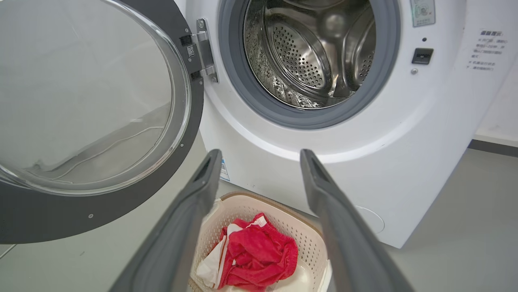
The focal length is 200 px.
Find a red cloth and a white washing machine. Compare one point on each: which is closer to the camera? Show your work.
Red cloth: pixel (263, 250), depth ≈ 46.5 cm
White washing machine: pixel (382, 75), depth ≈ 31.7 cm
Compare the depths: 31.7 < 46.5
Answer: white washing machine
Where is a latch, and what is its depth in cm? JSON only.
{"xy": [198, 39], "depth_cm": 43.7}
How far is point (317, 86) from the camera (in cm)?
77.1
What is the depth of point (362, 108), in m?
0.368
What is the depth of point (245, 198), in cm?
53.8
